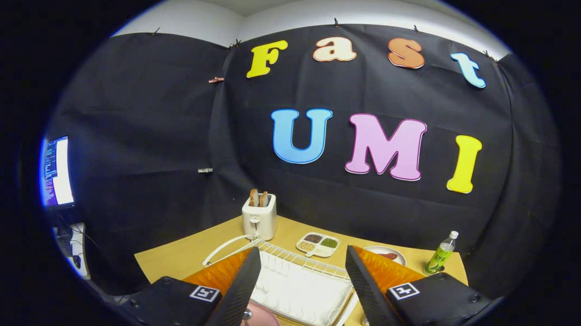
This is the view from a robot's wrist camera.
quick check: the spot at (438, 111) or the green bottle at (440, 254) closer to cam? green bottle at (440, 254)
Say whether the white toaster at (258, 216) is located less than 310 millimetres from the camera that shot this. no
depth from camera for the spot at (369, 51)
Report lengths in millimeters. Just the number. 669
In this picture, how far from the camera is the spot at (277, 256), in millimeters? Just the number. 552
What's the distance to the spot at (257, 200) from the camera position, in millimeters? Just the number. 710
